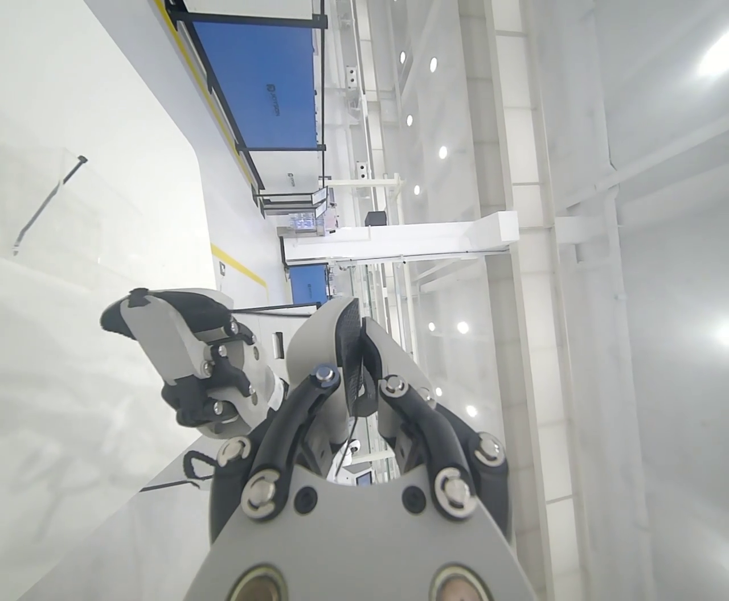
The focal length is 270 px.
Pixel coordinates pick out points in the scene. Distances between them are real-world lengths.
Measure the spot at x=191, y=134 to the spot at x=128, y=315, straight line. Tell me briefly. Somewhere around 2.29 meters.
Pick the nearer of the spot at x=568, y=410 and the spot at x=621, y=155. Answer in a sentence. The spot at x=621, y=155 is closest.
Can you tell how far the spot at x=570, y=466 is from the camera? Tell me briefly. Looks like 3.12 meters.
